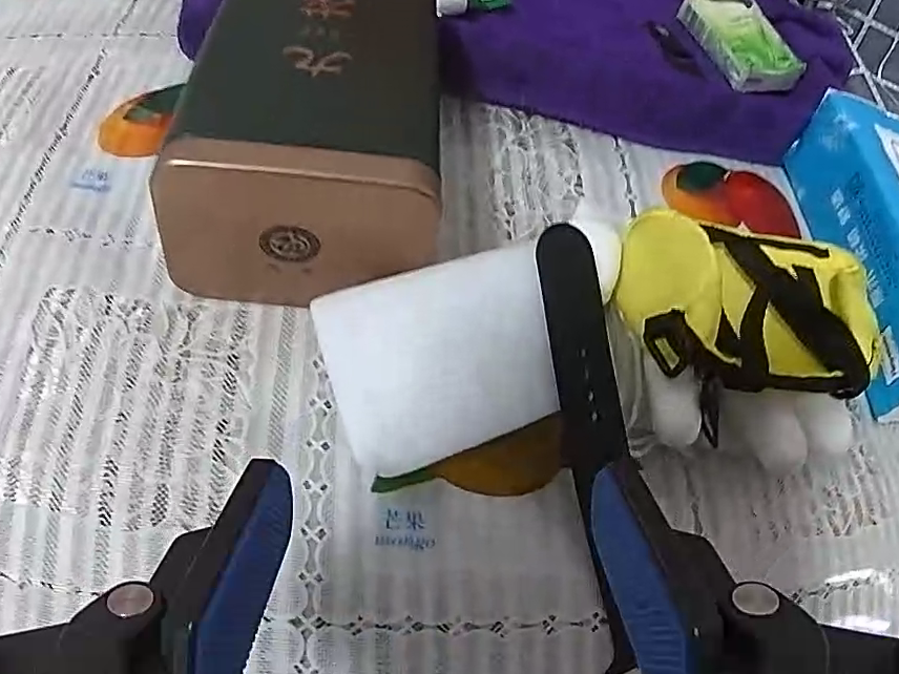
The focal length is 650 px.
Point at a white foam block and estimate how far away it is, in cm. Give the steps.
Location: (426, 357)
Opposite edges: (335, 393), (546, 333)
Size in the image = √((546 - 335)² + (393 - 333)²) = 219 px
Real size ≈ 6.0 cm
Distance = focal length · real size / size in the image = 650 · 6.0 / 219 = 17.8 cm
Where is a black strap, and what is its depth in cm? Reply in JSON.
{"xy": [583, 363], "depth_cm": 18.2}
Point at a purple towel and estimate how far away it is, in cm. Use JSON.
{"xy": [558, 42], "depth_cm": 26.3}
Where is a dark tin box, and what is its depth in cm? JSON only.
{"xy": [310, 147], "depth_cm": 16.4}
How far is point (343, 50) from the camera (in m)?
0.19
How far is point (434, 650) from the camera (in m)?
0.16
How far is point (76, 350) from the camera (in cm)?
18.3
